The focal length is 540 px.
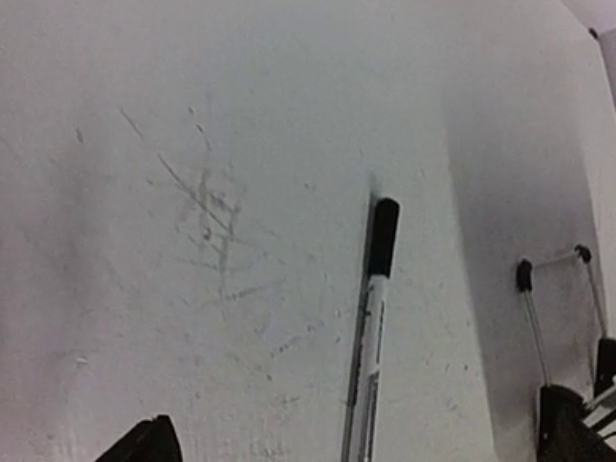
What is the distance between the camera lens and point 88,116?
18.4 centimetres

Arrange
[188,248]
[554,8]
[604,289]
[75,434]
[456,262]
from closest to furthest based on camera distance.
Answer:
[75,434], [188,248], [456,262], [604,289], [554,8]

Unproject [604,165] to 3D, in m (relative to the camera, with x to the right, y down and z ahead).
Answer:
(0.395, -0.081, 0.643)

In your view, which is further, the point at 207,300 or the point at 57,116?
the point at 207,300

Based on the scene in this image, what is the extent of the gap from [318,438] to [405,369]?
0.073 m

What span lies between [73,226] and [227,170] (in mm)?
73

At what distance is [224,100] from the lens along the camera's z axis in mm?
229

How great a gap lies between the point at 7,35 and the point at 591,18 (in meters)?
0.884

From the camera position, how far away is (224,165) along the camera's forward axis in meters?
0.225

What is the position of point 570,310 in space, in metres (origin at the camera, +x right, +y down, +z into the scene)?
(0.247, 0.080, 0.469)

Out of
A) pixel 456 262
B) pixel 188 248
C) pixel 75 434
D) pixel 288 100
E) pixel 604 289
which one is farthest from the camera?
pixel 604 289

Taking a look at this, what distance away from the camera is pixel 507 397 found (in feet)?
1.171

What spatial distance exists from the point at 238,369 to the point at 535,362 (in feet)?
0.927

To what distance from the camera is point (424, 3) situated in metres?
0.369

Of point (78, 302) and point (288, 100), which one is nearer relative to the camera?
point (78, 302)

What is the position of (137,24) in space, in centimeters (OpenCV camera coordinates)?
(-7.1, -8.2, 20.2)

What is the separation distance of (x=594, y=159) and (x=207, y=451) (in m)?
0.605

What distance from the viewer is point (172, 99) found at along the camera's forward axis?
0.210 m

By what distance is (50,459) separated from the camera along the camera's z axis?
0.155m

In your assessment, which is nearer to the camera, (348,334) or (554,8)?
(348,334)

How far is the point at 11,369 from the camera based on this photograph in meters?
0.153

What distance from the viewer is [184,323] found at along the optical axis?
0.658ft

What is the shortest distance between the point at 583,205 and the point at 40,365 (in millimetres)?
559
